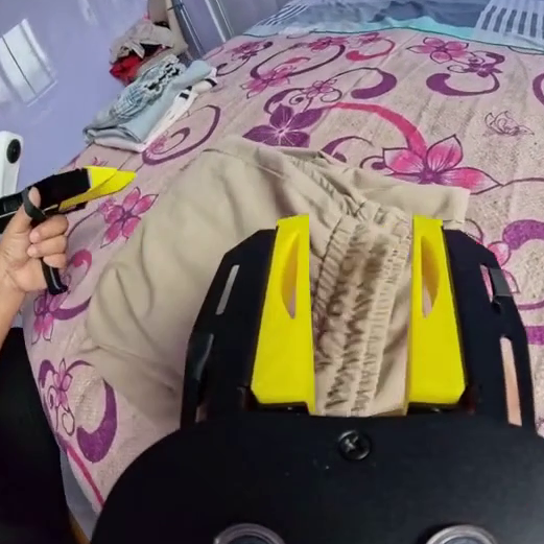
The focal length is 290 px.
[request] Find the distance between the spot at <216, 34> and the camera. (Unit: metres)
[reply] Around 1.819 metres
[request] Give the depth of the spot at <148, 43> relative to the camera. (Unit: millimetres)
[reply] Around 1845 millimetres
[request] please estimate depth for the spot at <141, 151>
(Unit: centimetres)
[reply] Around 67.7 centimetres
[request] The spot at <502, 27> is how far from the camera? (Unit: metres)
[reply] Around 0.416 metres
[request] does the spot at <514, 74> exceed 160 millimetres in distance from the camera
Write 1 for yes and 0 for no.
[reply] 1
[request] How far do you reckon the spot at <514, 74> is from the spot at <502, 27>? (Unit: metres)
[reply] Around 0.329 metres
